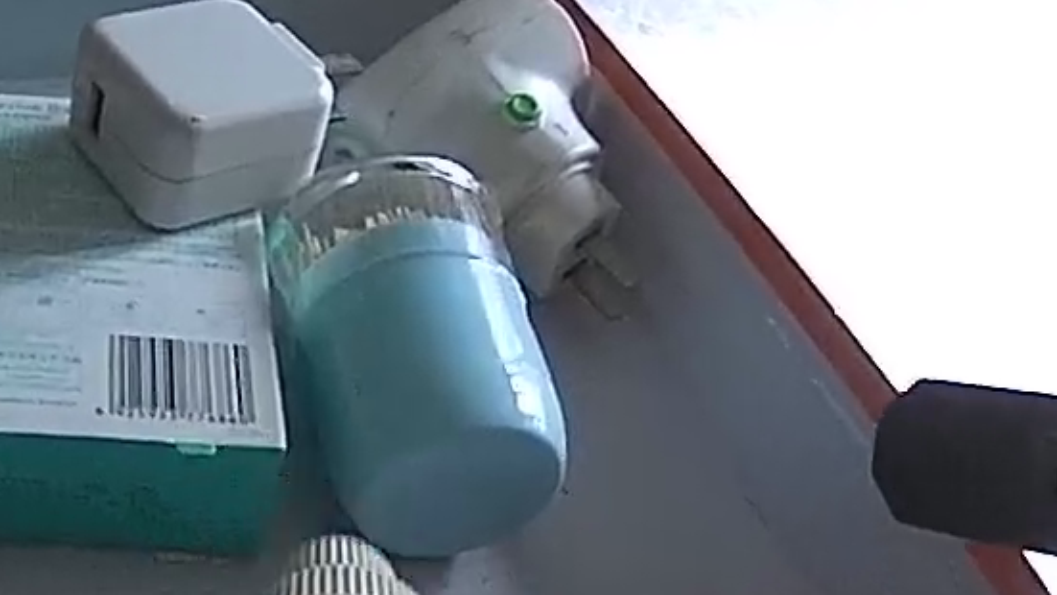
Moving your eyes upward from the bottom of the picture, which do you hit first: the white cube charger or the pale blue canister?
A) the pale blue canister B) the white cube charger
A) the pale blue canister
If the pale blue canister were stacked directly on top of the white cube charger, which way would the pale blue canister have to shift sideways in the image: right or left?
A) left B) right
A) left
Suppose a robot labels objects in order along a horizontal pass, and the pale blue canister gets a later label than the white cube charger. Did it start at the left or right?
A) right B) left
B) left
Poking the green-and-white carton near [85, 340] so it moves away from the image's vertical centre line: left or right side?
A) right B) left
A) right
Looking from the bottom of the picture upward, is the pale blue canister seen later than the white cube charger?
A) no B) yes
A) no
